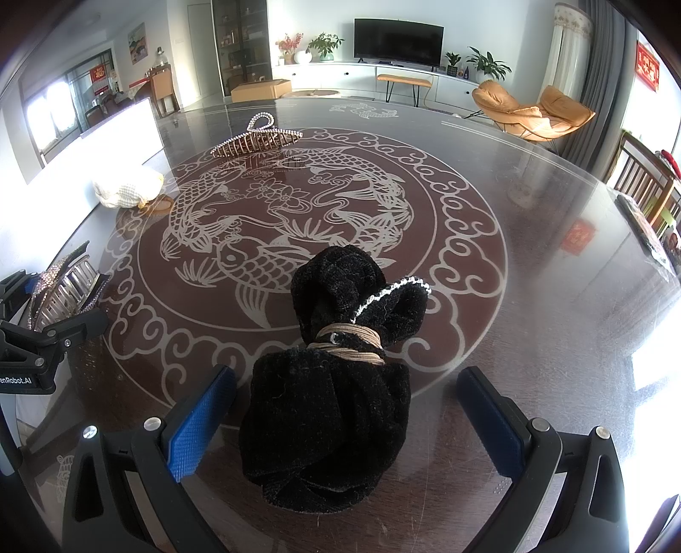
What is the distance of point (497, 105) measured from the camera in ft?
3.864

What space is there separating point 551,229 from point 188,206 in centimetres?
33.8

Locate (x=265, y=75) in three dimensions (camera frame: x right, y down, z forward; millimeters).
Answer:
(-933, -2532, 2169)

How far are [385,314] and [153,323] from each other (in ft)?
0.450

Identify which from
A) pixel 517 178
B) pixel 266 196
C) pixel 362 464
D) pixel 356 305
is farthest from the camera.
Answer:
pixel 517 178

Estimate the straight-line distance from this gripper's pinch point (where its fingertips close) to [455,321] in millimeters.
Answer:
62

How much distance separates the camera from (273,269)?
15.3cm

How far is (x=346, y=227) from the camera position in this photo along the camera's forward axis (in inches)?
6.85

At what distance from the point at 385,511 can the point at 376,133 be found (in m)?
0.352

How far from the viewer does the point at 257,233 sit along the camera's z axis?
0.172 m

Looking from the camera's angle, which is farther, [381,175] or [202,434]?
[381,175]

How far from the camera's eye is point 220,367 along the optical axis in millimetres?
104

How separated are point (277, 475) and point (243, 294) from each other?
10.1 cm

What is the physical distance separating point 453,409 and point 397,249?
0.101 meters

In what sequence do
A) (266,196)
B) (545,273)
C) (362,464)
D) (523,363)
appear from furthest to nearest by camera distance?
(266,196) → (545,273) → (523,363) → (362,464)

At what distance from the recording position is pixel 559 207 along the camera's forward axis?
211 millimetres

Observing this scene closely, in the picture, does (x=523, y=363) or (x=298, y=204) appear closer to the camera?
(x=523, y=363)

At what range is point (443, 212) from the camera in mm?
186

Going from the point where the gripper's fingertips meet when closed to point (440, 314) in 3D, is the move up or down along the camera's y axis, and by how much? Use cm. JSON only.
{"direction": "up", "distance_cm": 2.5}

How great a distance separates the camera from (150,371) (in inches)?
4.40

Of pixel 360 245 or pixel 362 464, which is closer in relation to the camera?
pixel 362 464

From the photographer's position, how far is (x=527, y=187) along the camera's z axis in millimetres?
227

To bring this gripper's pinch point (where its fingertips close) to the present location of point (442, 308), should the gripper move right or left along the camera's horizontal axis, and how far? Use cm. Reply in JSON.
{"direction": "right", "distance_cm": 5.2}

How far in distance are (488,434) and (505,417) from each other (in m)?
0.012

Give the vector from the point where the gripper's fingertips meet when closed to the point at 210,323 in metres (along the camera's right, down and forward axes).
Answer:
(-0.076, -0.019, 0.002)

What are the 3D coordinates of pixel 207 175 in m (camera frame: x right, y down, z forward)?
(-0.147, -0.125, 0.230)

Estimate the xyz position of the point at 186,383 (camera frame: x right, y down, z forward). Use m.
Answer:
(-0.081, 0.046, 0.110)
